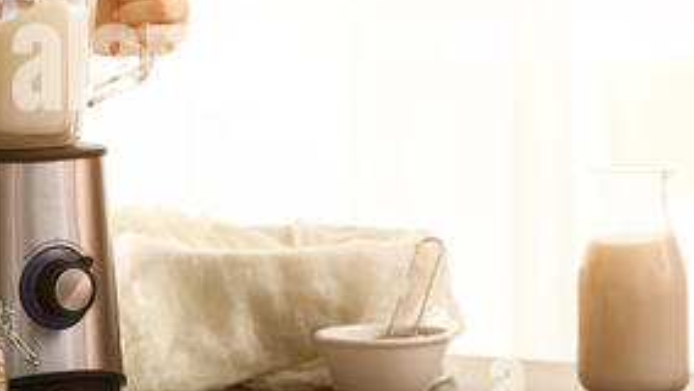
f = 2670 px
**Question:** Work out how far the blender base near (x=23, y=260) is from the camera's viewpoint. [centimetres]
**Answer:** 185.7cm

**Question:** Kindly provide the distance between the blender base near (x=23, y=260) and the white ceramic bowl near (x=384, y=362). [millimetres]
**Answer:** 301mm

